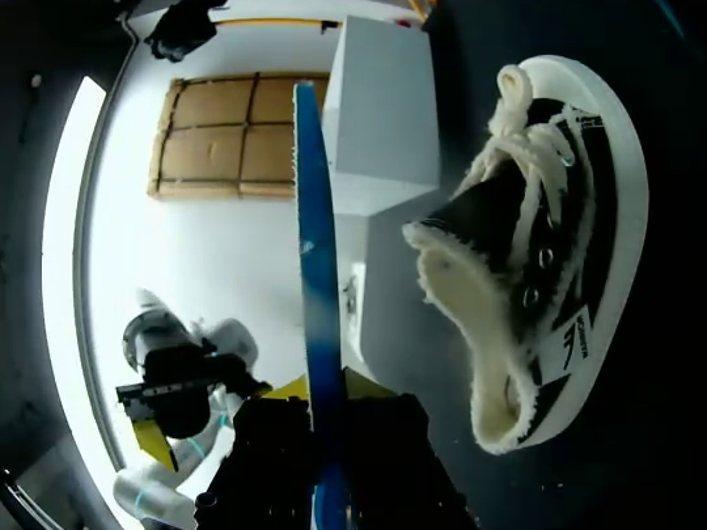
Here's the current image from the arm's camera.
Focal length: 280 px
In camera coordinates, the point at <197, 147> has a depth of 130 cm.
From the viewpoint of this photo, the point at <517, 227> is 10 cm away.
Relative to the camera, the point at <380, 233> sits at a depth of 62 cm.
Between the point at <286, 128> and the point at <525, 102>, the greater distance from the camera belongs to the point at <286, 128>.
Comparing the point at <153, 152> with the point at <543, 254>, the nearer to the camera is the point at <543, 254>.
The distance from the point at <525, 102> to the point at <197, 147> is 165 cm.
